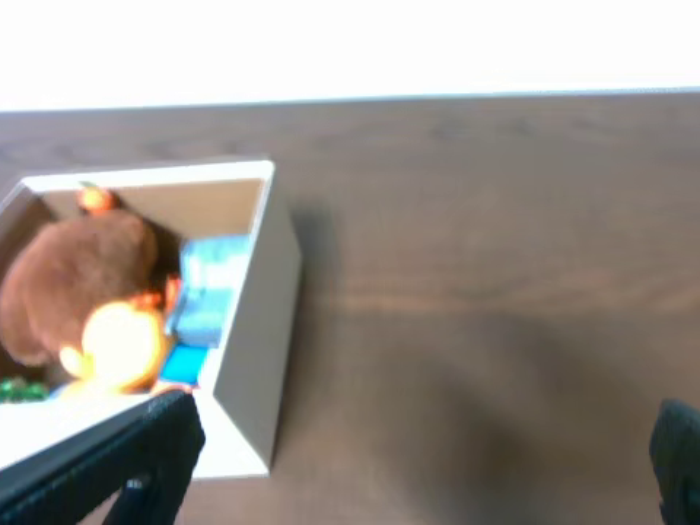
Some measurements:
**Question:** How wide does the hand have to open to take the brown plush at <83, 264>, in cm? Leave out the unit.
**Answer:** 5.7

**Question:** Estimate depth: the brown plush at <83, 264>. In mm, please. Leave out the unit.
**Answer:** 298

